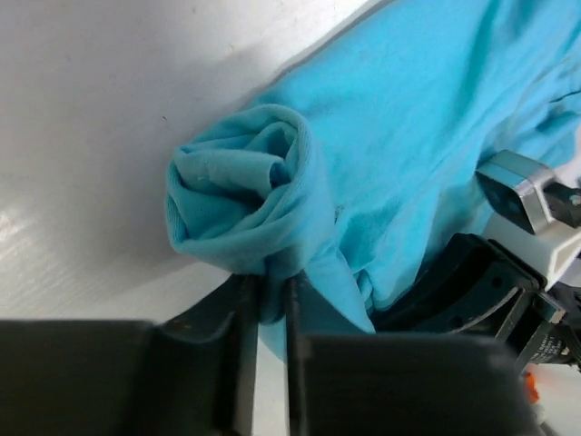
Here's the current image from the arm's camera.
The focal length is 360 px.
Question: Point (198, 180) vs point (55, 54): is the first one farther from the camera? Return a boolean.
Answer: true

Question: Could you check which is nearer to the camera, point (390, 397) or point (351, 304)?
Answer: point (390, 397)

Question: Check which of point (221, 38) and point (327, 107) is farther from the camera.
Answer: point (327, 107)

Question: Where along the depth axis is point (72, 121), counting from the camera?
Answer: approximately 9.7 centimetres

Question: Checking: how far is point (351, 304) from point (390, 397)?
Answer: approximately 13.9 centimetres

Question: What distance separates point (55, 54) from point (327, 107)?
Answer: approximately 8.7 centimetres

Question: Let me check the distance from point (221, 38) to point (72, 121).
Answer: approximately 5.0 centimetres

